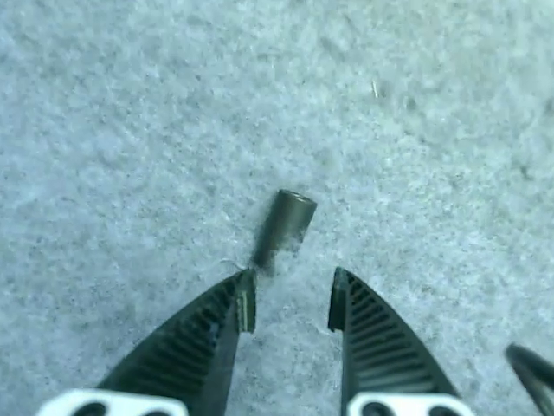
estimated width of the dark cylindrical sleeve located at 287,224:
2 cm
